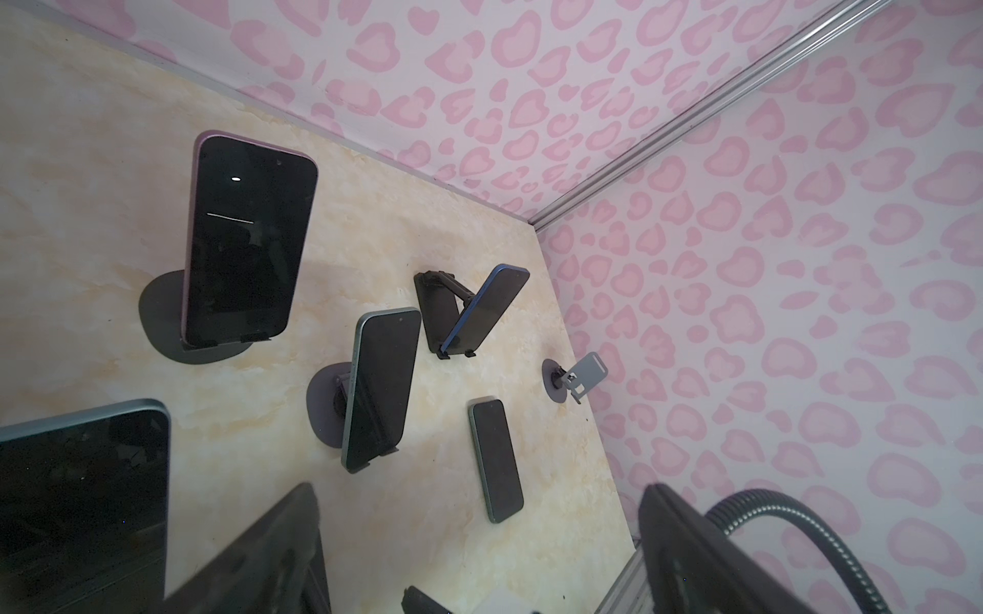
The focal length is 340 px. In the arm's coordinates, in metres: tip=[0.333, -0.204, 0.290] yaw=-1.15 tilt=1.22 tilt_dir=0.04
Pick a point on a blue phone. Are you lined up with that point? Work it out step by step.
Blue phone: at (507, 280)
Spot straight below the gripper: (206, 539)
Gap right in the image ≈ 0.191 m
Gap up in the image ≈ 0.254 m
Image right, in the arm's axes = (cos(yaw), sin(yaw)) = (cos(-1.15), sin(-1.15)) = (0.408, -0.913)
Image up, in the arm's axes = (-sin(yaw), cos(yaw)) = (0.913, 0.408)
Move = gap right · image right + gap up · image up = 0.191 · (0.408, -0.913) + 0.254 · (0.913, 0.408) = (0.310, -0.071) m
Goal = tip + move = (0.333, -0.204) + (0.310, -0.071) = (0.643, -0.275) m
Length of the move = √(0.310² + (-0.071)²) = 0.318 m
Lined up (within 0.02 m)? 0.318 ≥ 0.02, so no
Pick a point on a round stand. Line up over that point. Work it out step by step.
Round stand: at (325, 403)
Spot straight below the gripper: (206, 539)
Gap right in the image ≈ 0.062 m
Gap up in the image ≈ 0.111 m
Image right, in the arm's axes = (cos(yaw), sin(yaw)) = (cos(-1.15), sin(-1.15)) = (0.408, -0.913)
Image up, in the arm's axes = (-sin(yaw), cos(yaw)) = (0.913, 0.408)
Move = gap right · image right + gap up · image up = 0.062 · (0.408, -0.913) + 0.111 · (0.913, 0.408) = (0.127, -0.011) m
Goal = tip + move = (0.333, -0.204) + (0.127, -0.011) = (0.460, -0.215) m
Length of the move = √(0.127² + (-0.011)²) = 0.127 m
Lined up before the move (within 0.02 m)? 0.127 ≥ 0.02, so no
